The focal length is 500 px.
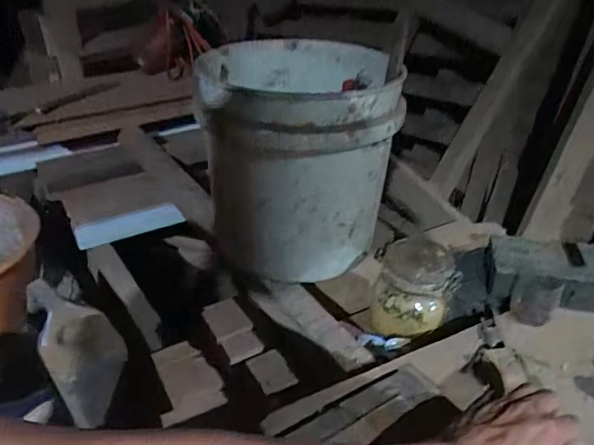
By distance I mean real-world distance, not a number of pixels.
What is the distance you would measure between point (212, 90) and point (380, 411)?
0.42m

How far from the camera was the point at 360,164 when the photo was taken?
0.64 m

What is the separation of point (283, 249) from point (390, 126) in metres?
0.22

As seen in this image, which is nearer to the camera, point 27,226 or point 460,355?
point 460,355

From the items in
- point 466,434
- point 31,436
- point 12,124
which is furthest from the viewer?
point 12,124

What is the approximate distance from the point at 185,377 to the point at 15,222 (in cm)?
59.5

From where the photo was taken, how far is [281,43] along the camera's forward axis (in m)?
0.73

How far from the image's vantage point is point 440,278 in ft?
2.14

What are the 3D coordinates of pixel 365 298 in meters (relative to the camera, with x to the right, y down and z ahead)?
(0.119, 0.132, 0.865)

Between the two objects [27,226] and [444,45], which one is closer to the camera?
[27,226]

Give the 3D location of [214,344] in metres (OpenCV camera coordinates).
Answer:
(-0.122, 0.181, 0.744)

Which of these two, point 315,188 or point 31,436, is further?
point 315,188

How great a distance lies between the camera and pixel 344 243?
0.69m

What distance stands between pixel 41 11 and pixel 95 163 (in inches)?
21.05

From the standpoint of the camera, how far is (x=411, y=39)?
3.913ft

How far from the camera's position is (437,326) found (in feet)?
2.23

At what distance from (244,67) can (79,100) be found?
624mm

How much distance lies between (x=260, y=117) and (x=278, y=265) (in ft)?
0.71

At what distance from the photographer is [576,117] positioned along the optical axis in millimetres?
892

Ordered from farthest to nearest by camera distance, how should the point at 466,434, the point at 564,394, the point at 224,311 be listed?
the point at 224,311, the point at 564,394, the point at 466,434

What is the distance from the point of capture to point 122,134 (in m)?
1.25

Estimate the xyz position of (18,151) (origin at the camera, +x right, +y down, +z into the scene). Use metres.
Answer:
(-0.718, -0.184, 1.293)

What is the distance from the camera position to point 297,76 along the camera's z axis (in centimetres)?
79.9
